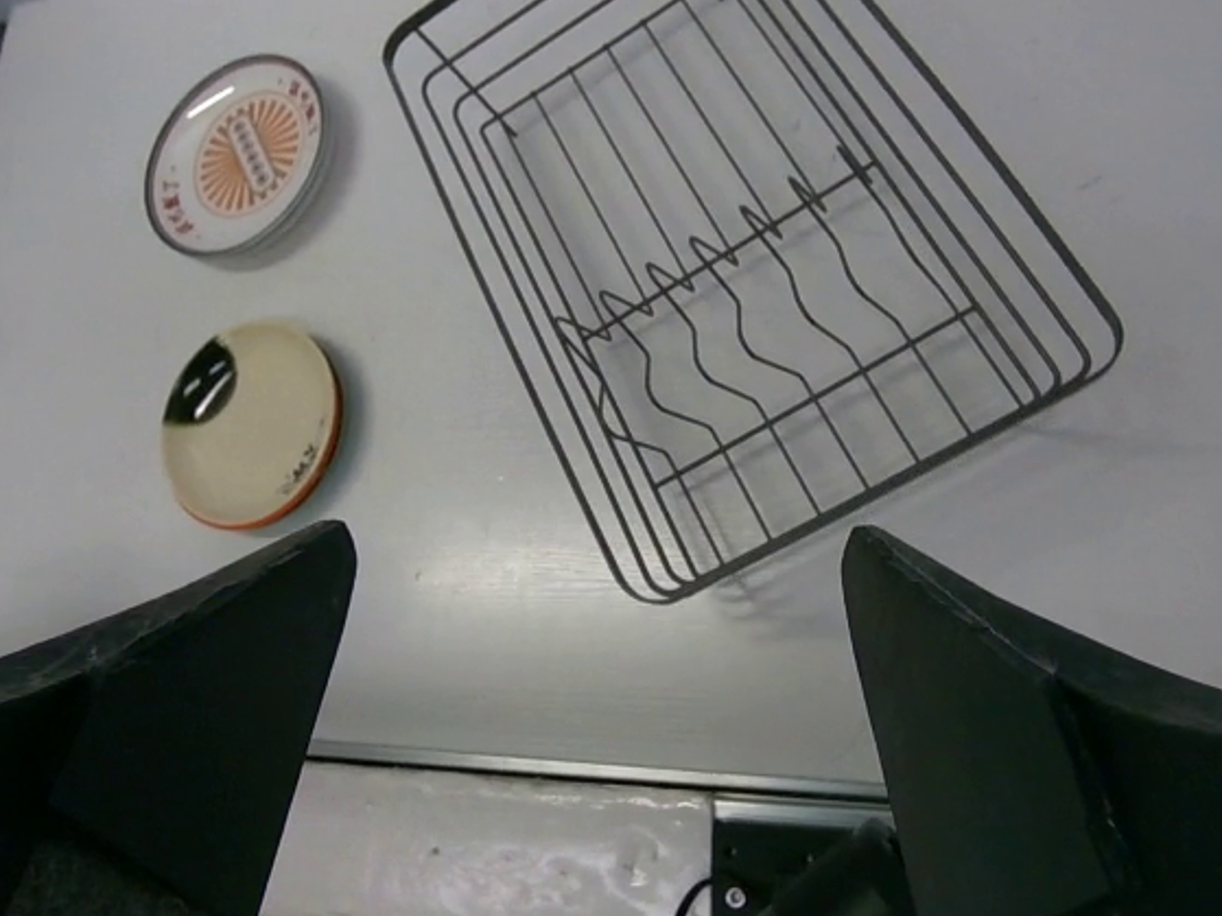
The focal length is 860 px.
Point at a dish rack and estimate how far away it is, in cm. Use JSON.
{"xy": [770, 278], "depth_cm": 52.8}
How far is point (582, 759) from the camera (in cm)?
49.9
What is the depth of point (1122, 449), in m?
0.443
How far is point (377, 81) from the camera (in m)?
0.683
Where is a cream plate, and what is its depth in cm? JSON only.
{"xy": [250, 431], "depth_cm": 63.7}
